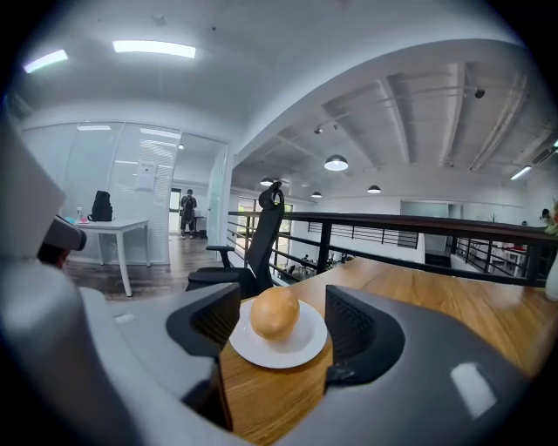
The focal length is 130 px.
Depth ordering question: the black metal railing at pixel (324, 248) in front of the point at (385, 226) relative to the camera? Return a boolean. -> false
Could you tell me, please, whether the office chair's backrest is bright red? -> No, the chair's backrest is black.
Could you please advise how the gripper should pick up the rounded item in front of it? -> Close the jaws slowly around its sides with gentle pressure, then lift it straight up so it isn't squashed or dropped.
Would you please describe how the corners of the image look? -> The corners are dark, with the black vignette typical of a wide fisheye lens.
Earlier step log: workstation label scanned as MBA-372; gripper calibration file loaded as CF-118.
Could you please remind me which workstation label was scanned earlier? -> The workstation label scanned earlier was MBA-372.
